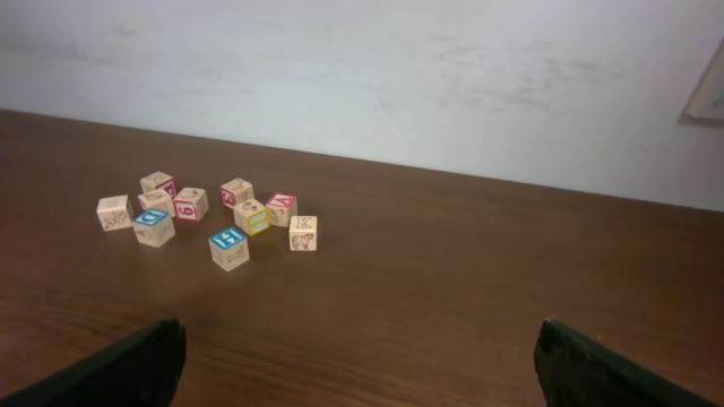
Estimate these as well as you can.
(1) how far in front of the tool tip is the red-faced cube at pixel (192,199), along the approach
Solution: 343 mm
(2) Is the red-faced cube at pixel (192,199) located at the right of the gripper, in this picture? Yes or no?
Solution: No
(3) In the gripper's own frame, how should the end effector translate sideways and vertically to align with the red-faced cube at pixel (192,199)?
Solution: Left by 209 mm, down by 115 mm
